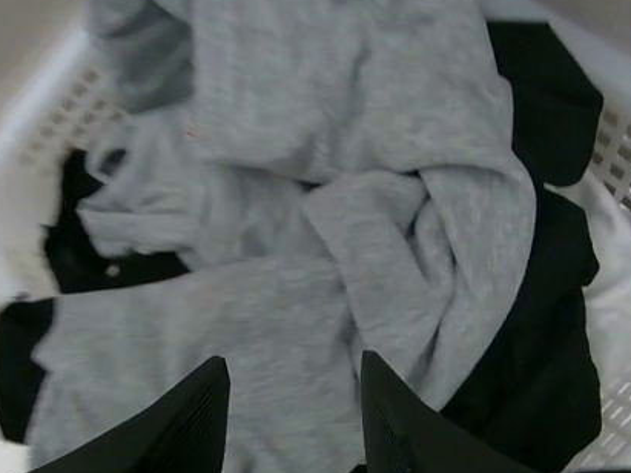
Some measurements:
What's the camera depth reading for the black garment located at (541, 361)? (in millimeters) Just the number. 238
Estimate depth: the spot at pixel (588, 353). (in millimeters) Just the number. 239
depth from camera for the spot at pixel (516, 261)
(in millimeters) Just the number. 213
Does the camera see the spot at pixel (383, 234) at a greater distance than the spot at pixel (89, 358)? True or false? False.
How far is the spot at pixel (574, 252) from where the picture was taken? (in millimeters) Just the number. 238
